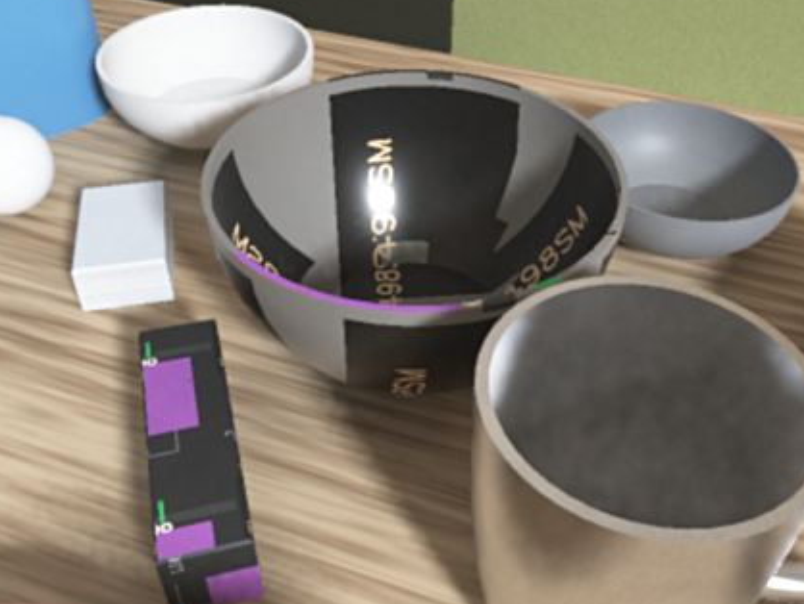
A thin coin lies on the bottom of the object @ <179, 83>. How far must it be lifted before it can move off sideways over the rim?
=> 3 cm.
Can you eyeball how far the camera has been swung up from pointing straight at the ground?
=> 48 deg.
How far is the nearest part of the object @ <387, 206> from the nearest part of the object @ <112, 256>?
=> 4 cm.
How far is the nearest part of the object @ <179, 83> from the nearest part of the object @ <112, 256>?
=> 3 cm.
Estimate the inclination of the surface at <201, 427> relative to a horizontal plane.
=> 0 deg.
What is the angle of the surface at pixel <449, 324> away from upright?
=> 3 deg.
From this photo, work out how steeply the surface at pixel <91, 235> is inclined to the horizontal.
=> 0 deg.
